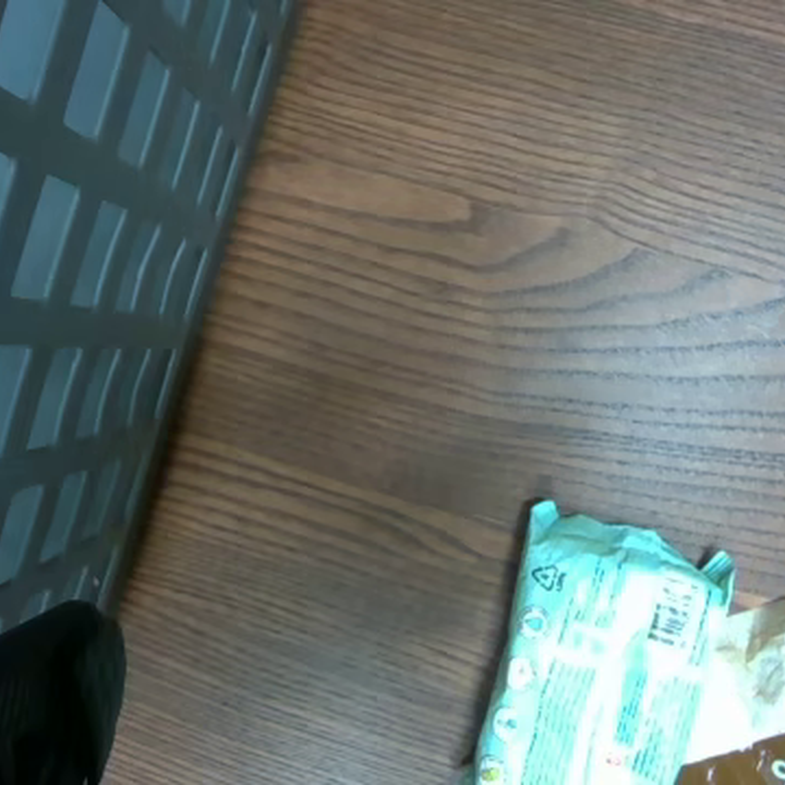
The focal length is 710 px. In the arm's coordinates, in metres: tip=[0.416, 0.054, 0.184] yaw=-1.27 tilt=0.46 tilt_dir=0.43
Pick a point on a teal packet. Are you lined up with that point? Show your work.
Teal packet: at (618, 611)
Spot straight below the gripper: (477, 479)
Gap right in the image ≈ 0.052 m
Gap up in the image ≈ -0.045 m
Image right, in the arm's axes = (cos(yaw), sin(yaw)) = (cos(-1.27), sin(-1.27)) = (0.296, -0.955)
Image up, in the arm's axes = (-sin(yaw), cos(yaw)) = (0.955, 0.296)
Move = gap right × image right + gap up × image up = 0.052 × (0.296, -0.955) + (-0.045) × (0.955, 0.296) = (-0.028, -0.063) m
Goal = tip + move = (0.416, 0.054) + (-0.028, -0.063) = (0.388, -0.009) m
Length of the move = √((-0.028)² + (-0.063)²) = 0.069 m
Lined up (within 0.02 m)? 0.069 ≥ 0.02, so no
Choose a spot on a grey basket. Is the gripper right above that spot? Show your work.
Grey basket: at (3, 142)
Spot straight below the gripper: (477, 479)
Gap right in the image ≈ -0.084 m
Gap up in the image ≈ 0.080 m
Image right, in the arm's axes = (cos(yaw), sin(yaw)) = (cos(-1.27), sin(-1.27)) = (0.296, -0.955)
Image up, in the arm's axes = (-sin(yaw), cos(yaw)) = (0.955, 0.296)
Move = gap right × image right + gap up × image up = -0.084 × (0.296, -0.955) + 0.080 × (0.955, 0.296) = (0.052, 0.104) m
Goal = tip + move = (0.416, 0.054) + (0.052, 0.104) = (0.468, 0.158) m
Length of the move = √(0.052² + 0.104²) = 0.116 m
Lined up (within 0.02 m)? 0.116 ≥ 0.02, so no
